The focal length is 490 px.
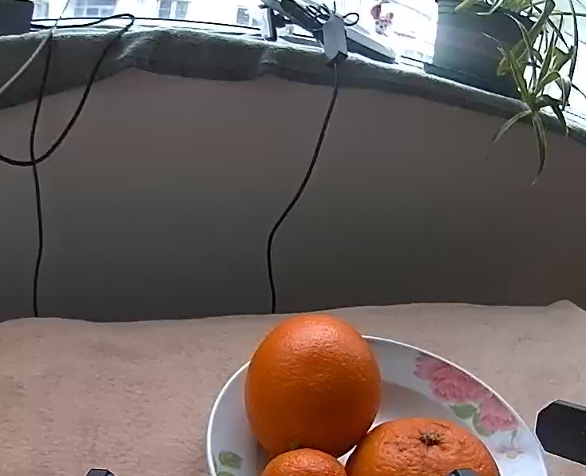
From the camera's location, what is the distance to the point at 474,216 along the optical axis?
1.888ft

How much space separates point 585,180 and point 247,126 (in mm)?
493

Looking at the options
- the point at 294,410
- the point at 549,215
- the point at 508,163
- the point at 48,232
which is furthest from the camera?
the point at 549,215

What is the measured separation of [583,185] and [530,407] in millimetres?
449

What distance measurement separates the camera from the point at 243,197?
18.32 inches

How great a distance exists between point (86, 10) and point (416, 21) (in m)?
0.82

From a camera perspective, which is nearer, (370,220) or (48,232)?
(48,232)

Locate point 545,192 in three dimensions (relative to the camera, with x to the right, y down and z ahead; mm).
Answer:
(339, -75, 604)

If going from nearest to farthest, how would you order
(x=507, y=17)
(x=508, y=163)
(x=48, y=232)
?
1. (x=48, y=232)
2. (x=507, y=17)
3. (x=508, y=163)

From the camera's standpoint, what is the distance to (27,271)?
41.7cm

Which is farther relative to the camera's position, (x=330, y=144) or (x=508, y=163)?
(x=508, y=163)

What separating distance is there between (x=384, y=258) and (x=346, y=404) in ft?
1.20

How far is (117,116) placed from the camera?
1.308ft

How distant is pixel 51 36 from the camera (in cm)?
36.4

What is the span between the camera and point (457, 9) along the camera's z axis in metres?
0.50

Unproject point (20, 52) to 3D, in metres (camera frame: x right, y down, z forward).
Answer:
(-0.225, -0.170, 0.352)

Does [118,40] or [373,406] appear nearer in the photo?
[373,406]

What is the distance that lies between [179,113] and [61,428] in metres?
0.28

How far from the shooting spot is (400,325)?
0.38 metres

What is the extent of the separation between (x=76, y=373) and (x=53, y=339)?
0.127 ft

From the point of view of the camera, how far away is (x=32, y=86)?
36.3cm

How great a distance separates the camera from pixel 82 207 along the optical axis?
0.41 metres

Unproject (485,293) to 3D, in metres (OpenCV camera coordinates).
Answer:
(0.264, 0.068, 0.639)
